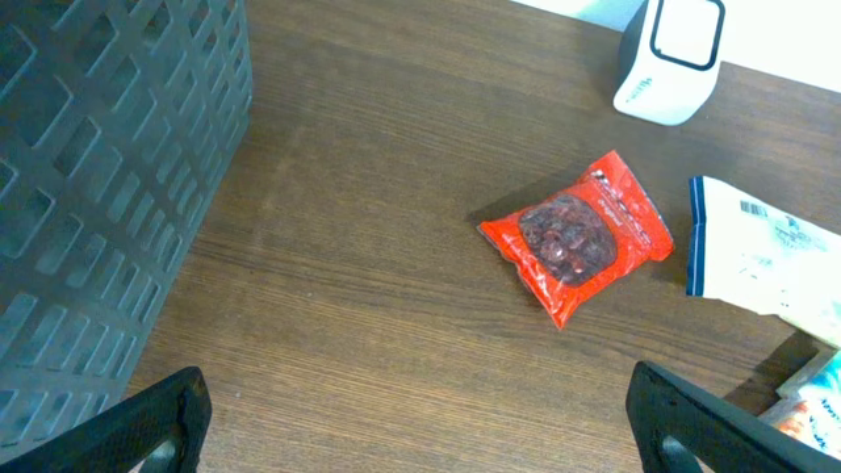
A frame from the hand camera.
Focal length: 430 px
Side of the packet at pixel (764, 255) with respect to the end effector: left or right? right
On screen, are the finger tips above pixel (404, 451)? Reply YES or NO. YES
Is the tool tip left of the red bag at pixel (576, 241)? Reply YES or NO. YES
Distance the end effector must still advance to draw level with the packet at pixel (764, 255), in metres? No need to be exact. 0.27 metres
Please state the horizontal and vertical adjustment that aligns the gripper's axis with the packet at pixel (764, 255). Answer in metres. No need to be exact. right by 0.32 metres, down by 0.11 metres
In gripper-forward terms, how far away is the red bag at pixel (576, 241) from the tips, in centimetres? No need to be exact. 27 centimetres
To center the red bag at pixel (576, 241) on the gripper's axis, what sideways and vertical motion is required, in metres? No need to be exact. right by 0.14 metres, down by 0.10 metres
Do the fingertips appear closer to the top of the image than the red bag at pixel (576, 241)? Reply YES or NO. NO
